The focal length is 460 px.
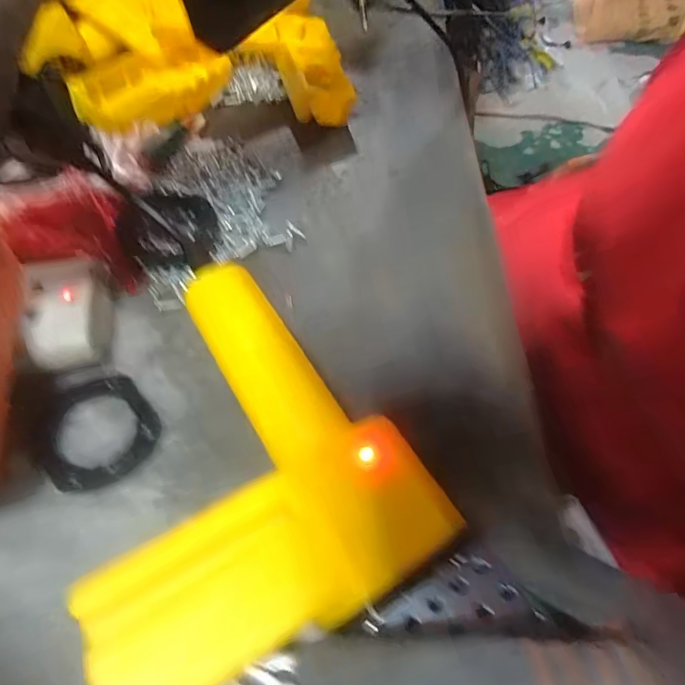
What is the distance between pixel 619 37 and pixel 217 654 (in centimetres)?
271.3

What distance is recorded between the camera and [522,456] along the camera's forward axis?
216 millimetres

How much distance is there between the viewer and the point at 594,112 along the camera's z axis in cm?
173.4

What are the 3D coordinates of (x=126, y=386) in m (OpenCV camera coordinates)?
(-0.109, 0.022, 0.236)

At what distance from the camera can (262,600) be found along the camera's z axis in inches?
5.27

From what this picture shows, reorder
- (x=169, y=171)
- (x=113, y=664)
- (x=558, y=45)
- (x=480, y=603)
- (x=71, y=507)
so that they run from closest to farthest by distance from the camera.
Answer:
(x=113, y=664)
(x=480, y=603)
(x=71, y=507)
(x=169, y=171)
(x=558, y=45)

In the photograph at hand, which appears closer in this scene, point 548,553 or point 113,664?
point 113,664

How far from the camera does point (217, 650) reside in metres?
0.125

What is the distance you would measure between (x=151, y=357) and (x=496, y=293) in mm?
204

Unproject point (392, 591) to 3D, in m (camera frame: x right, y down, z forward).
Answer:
(0.015, 0.073, 0.136)

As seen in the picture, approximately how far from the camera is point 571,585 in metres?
0.151

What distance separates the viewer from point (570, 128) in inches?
65.96

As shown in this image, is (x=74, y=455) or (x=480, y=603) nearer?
(x=480, y=603)

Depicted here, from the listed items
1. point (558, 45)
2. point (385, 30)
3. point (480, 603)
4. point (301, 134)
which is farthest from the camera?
point (558, 45)

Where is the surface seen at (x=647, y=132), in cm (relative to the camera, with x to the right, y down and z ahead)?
(13.7, -9.4, 20.4)

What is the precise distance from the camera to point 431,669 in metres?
0.124

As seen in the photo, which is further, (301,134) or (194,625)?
(301,134)

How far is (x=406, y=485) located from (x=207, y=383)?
0.129 meters

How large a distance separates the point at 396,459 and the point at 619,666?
0.079 m

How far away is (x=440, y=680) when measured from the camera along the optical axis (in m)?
0.121

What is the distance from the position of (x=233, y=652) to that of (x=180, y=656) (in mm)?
14

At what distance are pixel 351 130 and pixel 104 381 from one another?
25.9 cm

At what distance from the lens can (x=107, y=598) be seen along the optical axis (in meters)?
0.131
